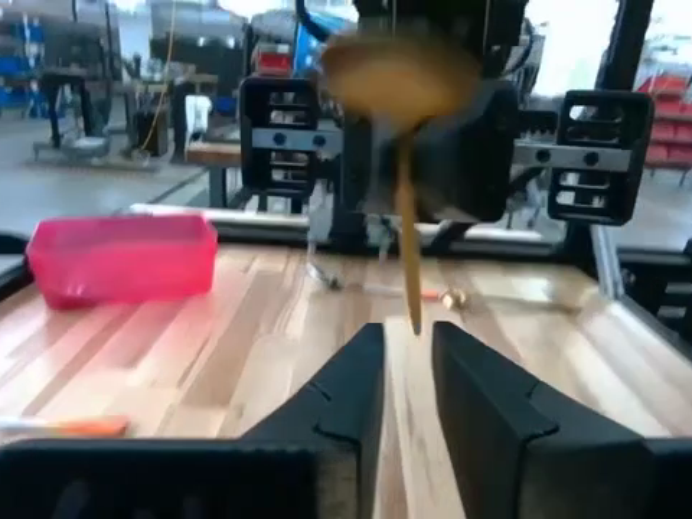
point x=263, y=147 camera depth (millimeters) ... 239
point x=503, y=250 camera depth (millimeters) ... 727
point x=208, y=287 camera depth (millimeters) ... 563
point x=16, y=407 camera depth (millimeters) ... 359
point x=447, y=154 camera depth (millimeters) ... 174
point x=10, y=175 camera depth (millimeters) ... 4491
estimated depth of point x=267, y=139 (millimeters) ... 235
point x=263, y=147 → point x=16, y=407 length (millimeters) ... 290
